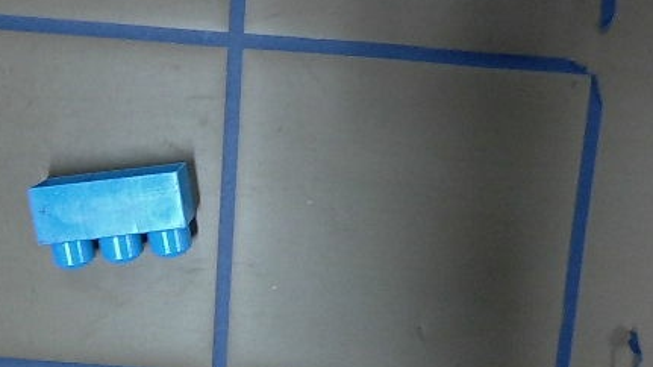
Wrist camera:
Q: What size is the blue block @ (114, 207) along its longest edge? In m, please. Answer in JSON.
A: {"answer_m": 0.099}
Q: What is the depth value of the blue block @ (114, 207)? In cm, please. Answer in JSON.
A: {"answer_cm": 44.2}
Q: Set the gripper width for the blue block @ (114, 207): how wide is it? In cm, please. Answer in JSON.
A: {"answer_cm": 5.9}
